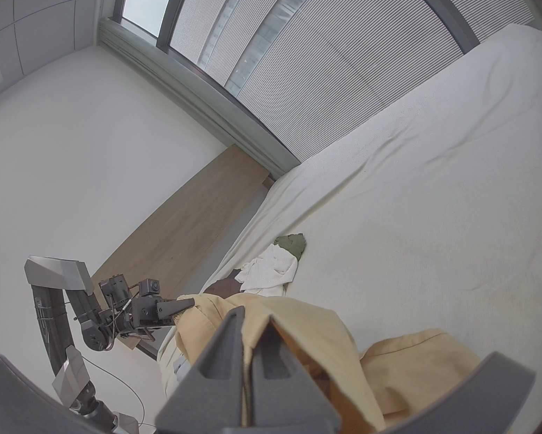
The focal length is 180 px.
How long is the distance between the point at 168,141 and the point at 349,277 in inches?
54.46

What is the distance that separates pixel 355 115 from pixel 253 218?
3.012 ft

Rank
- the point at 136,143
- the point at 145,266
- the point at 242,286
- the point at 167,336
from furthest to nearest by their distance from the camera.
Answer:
1. the point at 136,143
2. the point at 145,266
3. the point at 167,336
4. the point at 242,286

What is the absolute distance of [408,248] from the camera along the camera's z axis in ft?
0.874

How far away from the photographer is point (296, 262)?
476 millimetres

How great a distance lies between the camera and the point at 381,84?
81.6cm

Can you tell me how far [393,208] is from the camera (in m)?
0.351

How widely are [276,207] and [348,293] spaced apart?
69.8 centimetres

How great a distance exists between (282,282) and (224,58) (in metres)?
1.515

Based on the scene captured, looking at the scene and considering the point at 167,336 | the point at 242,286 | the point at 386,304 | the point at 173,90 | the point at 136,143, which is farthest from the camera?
the point at 173,90

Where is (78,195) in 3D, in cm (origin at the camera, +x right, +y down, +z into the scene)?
(-108.6, -12.3, 67.7)

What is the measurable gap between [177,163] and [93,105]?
2.804 feet

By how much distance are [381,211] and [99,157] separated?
1434mm

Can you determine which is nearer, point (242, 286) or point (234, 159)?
point (242, 286)

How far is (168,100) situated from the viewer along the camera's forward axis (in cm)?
122.3

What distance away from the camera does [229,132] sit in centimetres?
129.4

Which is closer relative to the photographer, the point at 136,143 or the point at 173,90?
the point at 136,143

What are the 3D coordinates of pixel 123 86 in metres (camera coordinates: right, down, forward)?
(-1.202, -1.118, 0.990)

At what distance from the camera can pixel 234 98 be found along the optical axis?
1.254 meters

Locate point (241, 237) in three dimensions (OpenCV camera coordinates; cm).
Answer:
(-16.2, 11.7, 99.2)

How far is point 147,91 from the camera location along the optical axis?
1.117 m

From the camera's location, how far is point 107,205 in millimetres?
777

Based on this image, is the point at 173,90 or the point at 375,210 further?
the point at 173,90
